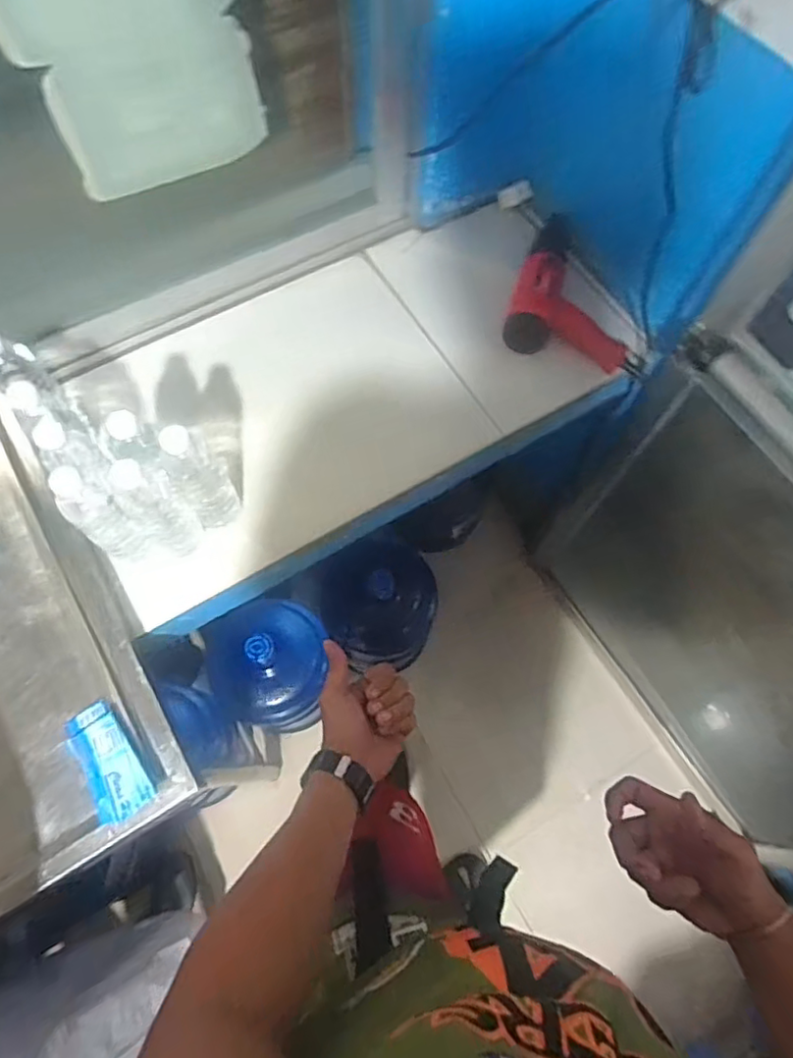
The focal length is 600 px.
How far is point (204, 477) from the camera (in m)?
0.716
